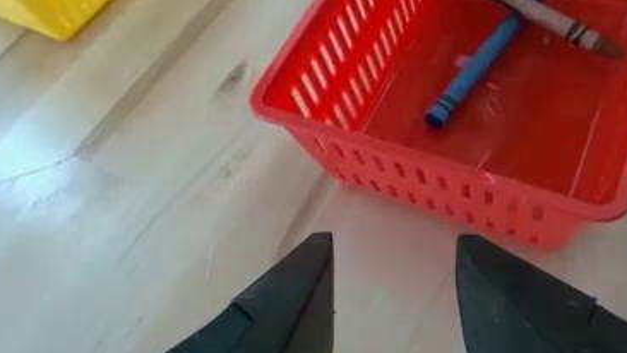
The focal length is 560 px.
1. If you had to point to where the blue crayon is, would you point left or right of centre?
Right.
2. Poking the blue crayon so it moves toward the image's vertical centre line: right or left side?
Right.
